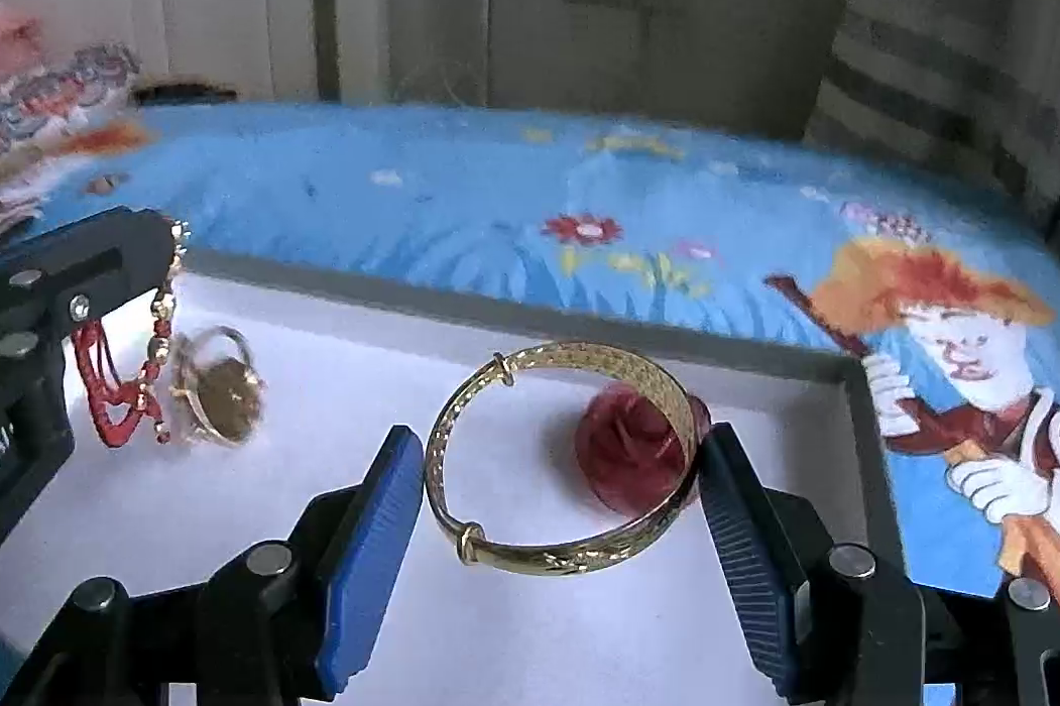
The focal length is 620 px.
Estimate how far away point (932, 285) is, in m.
0.303
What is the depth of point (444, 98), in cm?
83.6
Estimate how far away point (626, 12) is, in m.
0.837
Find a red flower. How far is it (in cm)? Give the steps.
Location: (577, 229)
Opposite edges: (543, 229), (622, 229)
Span in pixels = 622 - 543 = 79 px
Actual span ~ 4.2 cm
Distance = focal length * actual span / span in pixels = 620 * 4.2 / 79 = 33.0 cm
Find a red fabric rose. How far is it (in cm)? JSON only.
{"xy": [627, 448], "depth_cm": 17.7}
